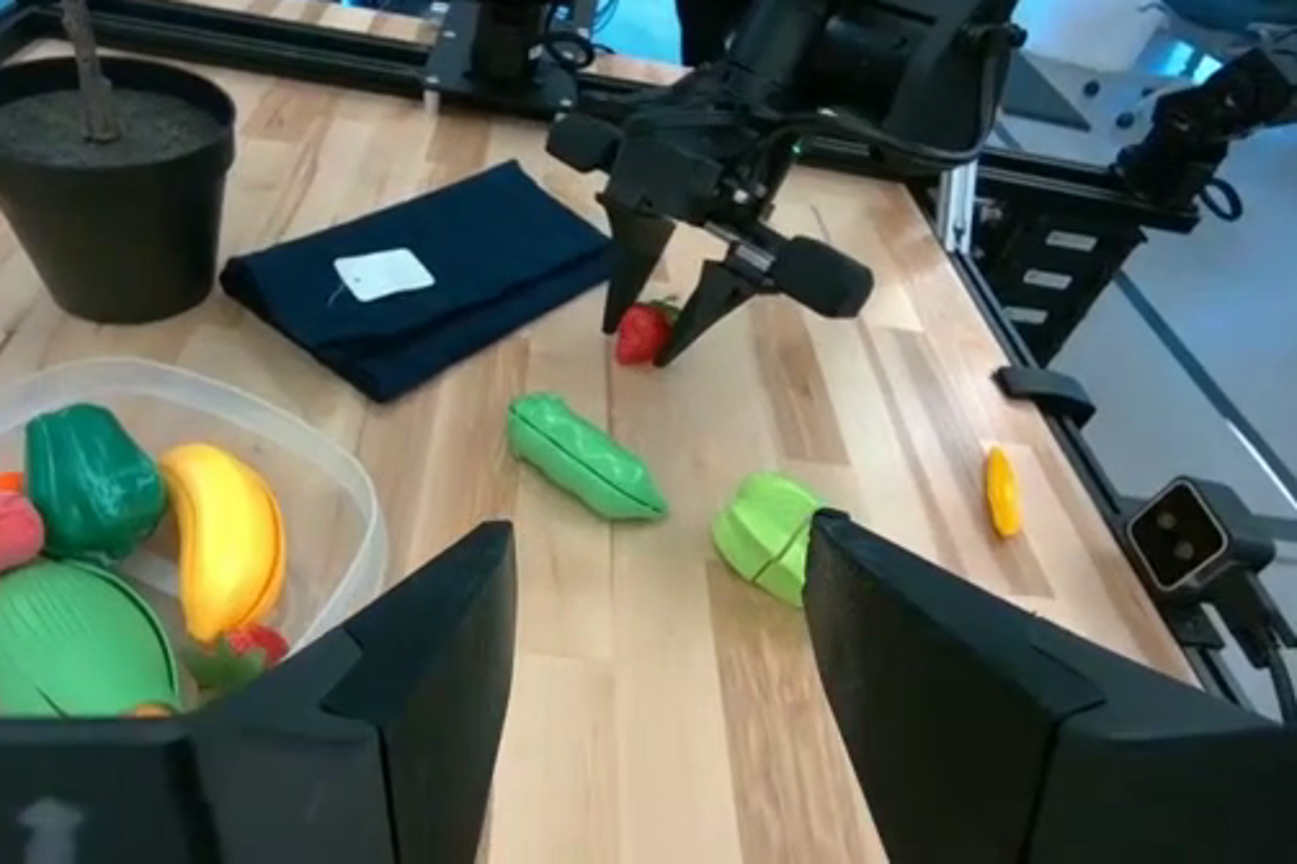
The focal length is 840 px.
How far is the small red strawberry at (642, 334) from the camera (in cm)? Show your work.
Actual size: about 3.8 cm
Endpoints: (631, 364), (655, 301)
Size in the image = sqrt((655 - 631)^2 + (364 - 301)^2) = 67 px
Depth = focal length * actual size / size in the image = 840 * 3.8 / 67 = 47.6 cm
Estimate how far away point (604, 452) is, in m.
0.385
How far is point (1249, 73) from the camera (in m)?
0.659
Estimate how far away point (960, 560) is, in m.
0.411
